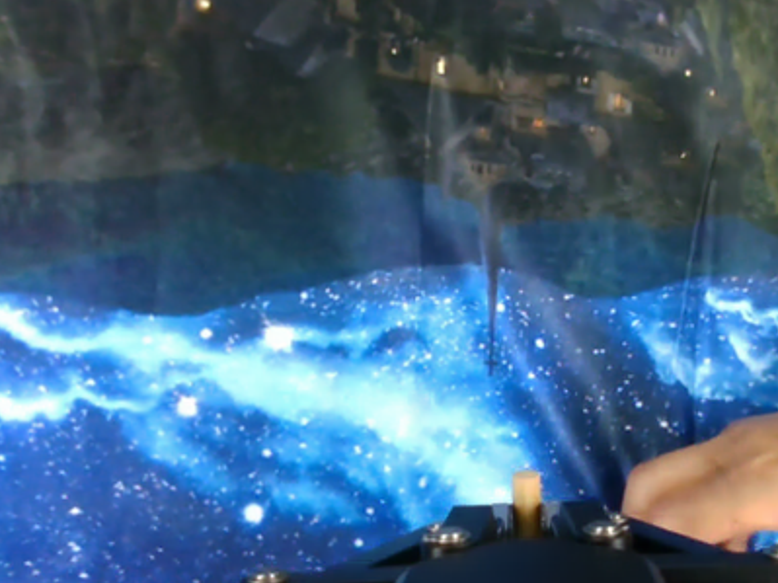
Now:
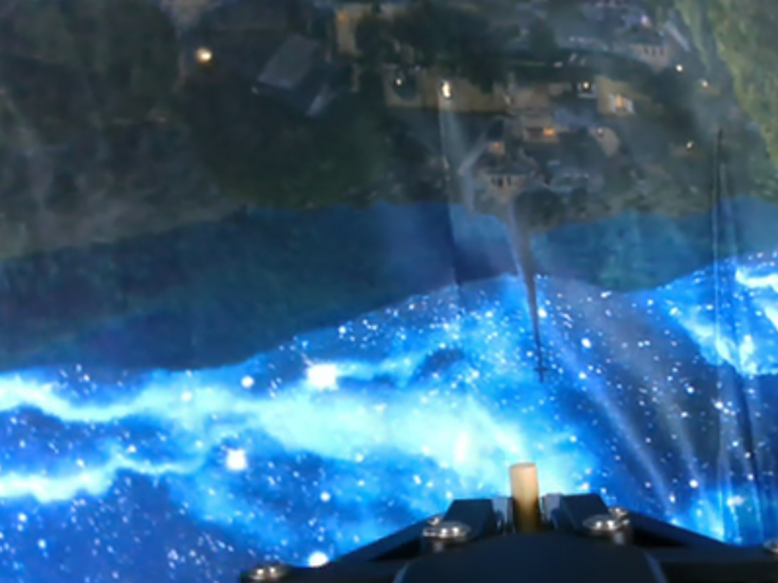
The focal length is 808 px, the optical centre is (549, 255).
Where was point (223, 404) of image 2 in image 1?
[181, 352]
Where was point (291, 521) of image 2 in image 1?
[232, 471]
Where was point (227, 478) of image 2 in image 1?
[176, 422]
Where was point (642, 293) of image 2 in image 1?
[606, 301]
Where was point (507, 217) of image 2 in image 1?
[482, 205]
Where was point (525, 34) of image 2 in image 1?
[531, 18]
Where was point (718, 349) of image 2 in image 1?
[673, 369]
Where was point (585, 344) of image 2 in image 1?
[539, 344]
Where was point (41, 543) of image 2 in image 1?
[0, 457]
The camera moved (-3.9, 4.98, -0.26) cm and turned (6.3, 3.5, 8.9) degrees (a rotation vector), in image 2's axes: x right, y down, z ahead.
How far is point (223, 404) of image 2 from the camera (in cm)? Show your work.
Same point in image 1: (181, 352)
Lens distortion: small
Corrected for the turn = (181, 352) rotated by (-6.3, -3.5, -8.9) degrees = (138, 511)
Disparity in y = 511 − 404 = 107 px
Pixels from centre = 511 − 255 = 256 px
Depth = (focal length × move down − pixels from centre × move ahead) / disparity = (808 × 4.98 − 256 × (-0.26)) / 107 = (4023.84 − (-66.56)) / 107 = 4090.4 / 107 = 38.2 cm
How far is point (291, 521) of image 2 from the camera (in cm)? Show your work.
Same point in image 1: (232, 471)
Lens distortion: small
Corrected for the turn = (232, 471) rotated by (-6.3, -3.5, -8.9) degrees = (207, 631)
Disparity in y = 631 − 521 = 110 px
Pixels from centre = 631 − 255 = 376 px
Depth = (focal length × move down − pixels from centre × move ahead) / disparity = (808 × 4.98 − 376 × (-0.26)) / 110 = (4023.84 − (-97.76)) / 110 = 4121.6 / 110 = 37.5 cm
